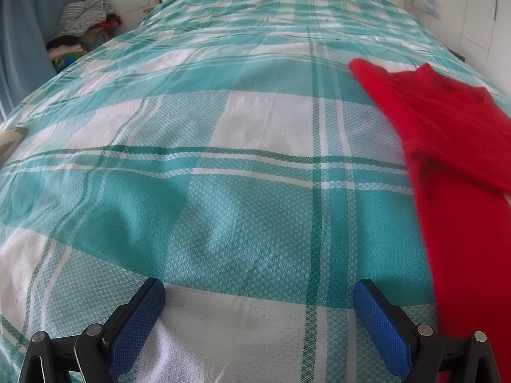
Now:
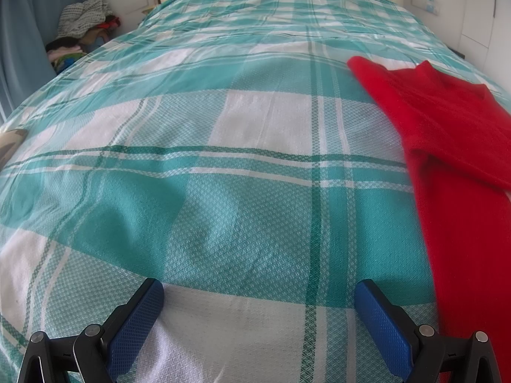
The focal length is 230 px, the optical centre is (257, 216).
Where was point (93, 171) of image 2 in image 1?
[94, 171]
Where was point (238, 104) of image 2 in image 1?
[239, 106]
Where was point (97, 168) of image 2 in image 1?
[98, 167]
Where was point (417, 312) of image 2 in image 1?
[417, 312]
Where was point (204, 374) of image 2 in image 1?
[205, 374]
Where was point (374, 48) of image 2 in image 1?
[374, 50]
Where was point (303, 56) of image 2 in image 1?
[305, 57]
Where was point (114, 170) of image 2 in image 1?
[115, 170]
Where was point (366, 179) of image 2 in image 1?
[367, 181]
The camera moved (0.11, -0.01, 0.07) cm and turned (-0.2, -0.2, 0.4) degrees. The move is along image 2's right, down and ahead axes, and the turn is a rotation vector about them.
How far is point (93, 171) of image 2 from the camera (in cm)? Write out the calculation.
Same point in image 1: (94, 171)
Lens distortion: too large to triangulate
Depth ≈ 15.0 cm
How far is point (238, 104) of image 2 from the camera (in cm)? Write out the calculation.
Same point in image 1: (239, 106)
Lens distortion: too large to triangulate
Depth ≈ 17.9 cm
